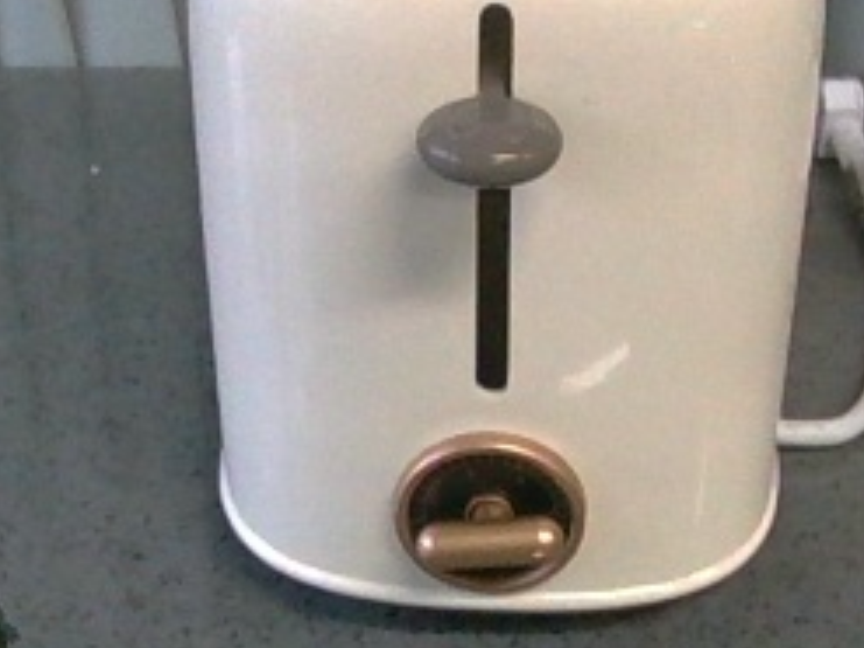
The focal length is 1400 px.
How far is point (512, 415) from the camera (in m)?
0.278
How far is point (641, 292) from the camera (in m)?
0.267
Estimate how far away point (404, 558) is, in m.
0.296
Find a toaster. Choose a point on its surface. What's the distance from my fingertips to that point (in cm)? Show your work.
Where the fingertips would meet: pixel (562, 591), depth ≈ 10.2 cm
Toaster: pixel (505, 85), depth ≈ 24.6 cm
Forward = object depth − fingertip depth = 24.6 − 10.2 = 14.4 cm
Right of the fingertips ≈ 0.3 cm
Down from the fingertips ≈ -5.8 cm
Distance = √(forward² + right² + down²) = √(14.4² + 0.3² + (-5.8)²) = 15.5 cm
